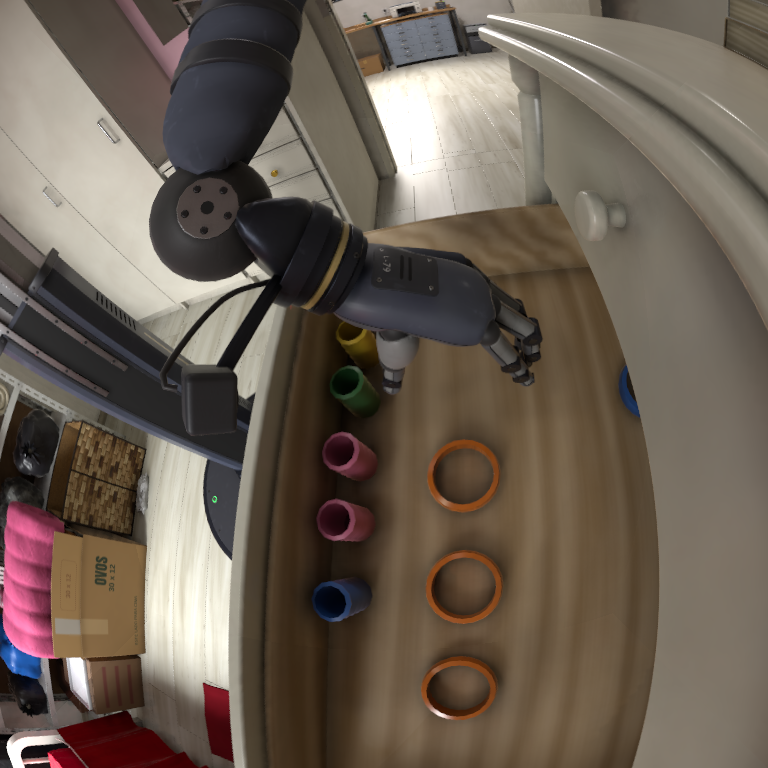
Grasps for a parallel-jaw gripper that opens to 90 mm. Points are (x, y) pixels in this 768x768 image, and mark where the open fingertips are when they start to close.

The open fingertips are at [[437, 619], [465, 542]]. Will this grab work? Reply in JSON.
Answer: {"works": true}

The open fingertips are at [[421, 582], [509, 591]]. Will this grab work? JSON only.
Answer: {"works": true}

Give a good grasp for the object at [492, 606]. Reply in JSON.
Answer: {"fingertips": [[425, 566], [505, 604]]}

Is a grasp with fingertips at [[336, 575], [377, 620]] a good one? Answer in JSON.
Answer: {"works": false, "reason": "blocked"}

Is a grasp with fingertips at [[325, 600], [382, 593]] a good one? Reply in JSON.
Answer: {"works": false, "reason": "blocked"}

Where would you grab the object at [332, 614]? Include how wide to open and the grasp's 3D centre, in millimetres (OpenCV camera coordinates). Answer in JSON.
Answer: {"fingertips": [[350, 628], [352, 567]], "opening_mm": 64, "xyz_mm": [-31, 207, 282]}

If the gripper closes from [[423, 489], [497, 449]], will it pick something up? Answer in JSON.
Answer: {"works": true}

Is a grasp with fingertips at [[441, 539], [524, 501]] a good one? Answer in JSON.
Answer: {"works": false, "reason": "misses"}

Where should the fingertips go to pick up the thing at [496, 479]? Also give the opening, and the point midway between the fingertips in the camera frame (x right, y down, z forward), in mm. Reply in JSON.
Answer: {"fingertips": [[424, 494], [504, 458]], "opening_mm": 90, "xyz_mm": [82, 95, 331]}

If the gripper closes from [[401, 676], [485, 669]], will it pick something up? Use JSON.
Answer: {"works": false, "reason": "finger_hits_object"}

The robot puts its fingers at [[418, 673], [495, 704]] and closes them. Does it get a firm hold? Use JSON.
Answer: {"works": true}

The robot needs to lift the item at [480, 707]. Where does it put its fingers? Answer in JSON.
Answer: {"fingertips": [[416, 677], [504, 691]]}

